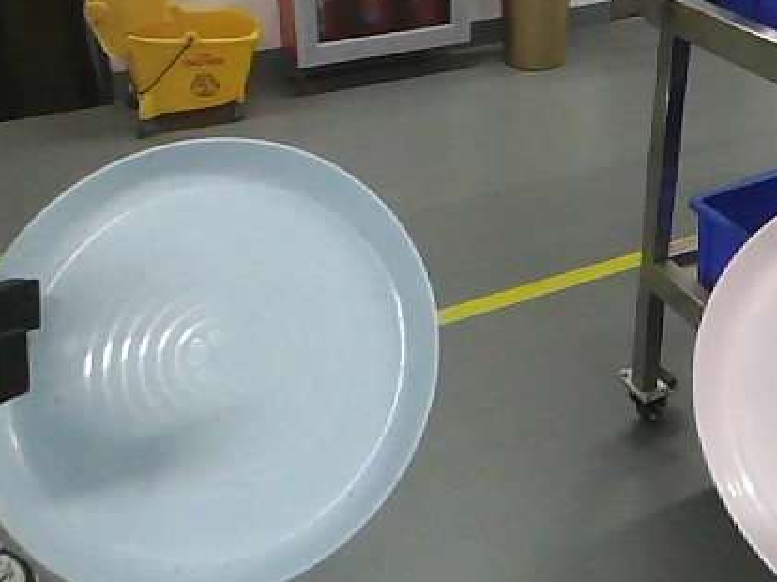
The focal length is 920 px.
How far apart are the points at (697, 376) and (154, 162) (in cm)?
25.0
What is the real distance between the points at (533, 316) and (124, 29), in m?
1.695
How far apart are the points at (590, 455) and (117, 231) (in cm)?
153.2
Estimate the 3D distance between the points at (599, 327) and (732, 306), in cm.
182.2
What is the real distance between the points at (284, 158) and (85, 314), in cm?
10.5
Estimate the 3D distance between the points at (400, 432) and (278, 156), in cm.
13.1
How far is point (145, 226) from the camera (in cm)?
40.7
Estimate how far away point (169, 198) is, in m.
0.412
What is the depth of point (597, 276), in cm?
232.5
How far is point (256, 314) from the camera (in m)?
0.395
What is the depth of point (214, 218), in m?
0.411
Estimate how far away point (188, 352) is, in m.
0.388
